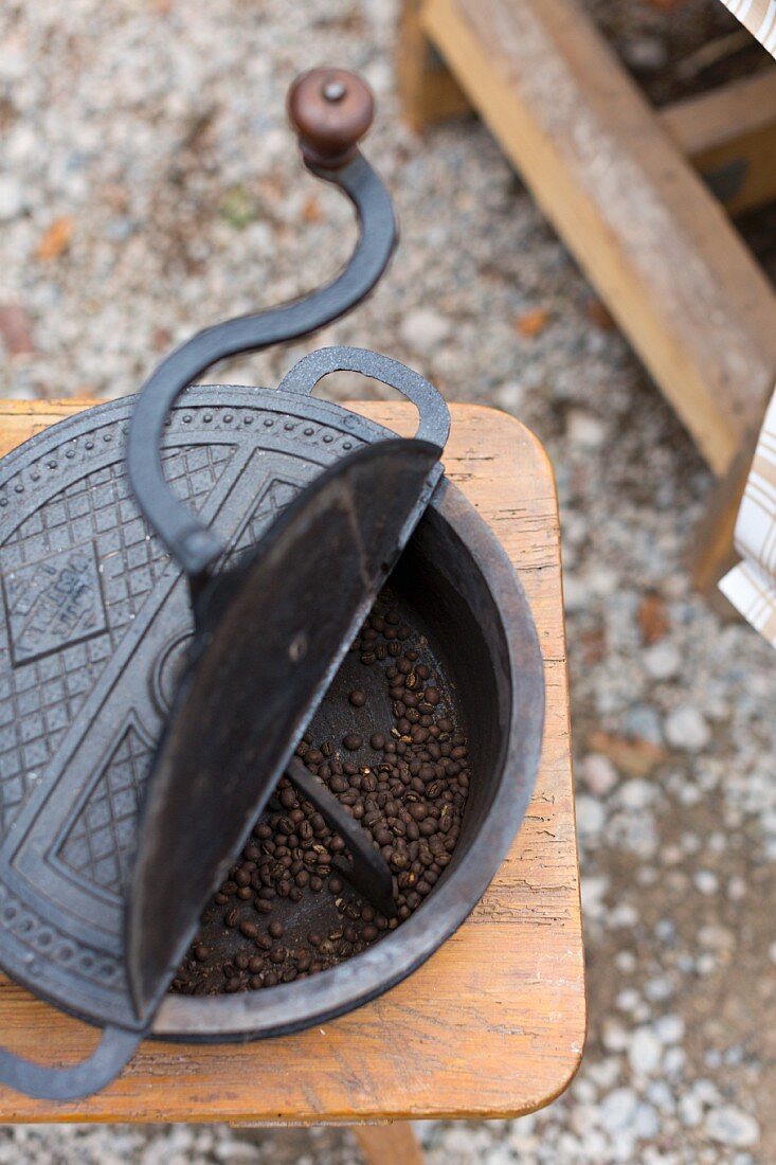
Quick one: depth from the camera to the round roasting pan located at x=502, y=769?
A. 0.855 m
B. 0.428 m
A. 0.855 m
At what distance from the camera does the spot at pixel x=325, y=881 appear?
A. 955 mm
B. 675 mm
A. 955 mm
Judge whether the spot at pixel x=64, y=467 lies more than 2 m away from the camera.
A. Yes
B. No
B. No
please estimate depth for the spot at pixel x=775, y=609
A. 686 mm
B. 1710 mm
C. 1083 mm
C. 1083 mm
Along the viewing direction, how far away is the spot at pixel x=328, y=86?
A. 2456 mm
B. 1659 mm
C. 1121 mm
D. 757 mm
D. 757 mm
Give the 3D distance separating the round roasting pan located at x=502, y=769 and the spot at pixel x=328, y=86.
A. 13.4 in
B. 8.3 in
A. 13.4 in
